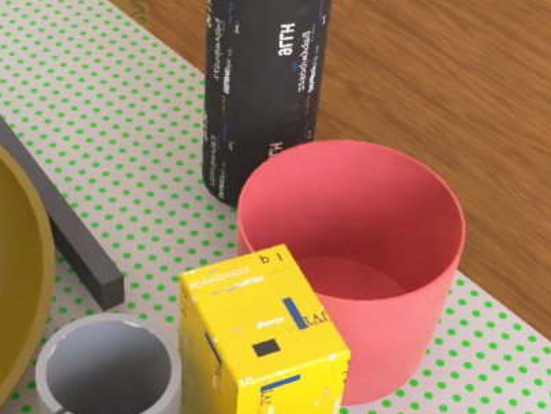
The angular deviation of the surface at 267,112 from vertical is 0°.
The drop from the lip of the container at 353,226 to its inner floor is 0.069 metres.
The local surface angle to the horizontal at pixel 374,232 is 87°.
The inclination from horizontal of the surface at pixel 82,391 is 86°.
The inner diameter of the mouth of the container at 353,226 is 0.088 metres.
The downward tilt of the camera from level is 45°.
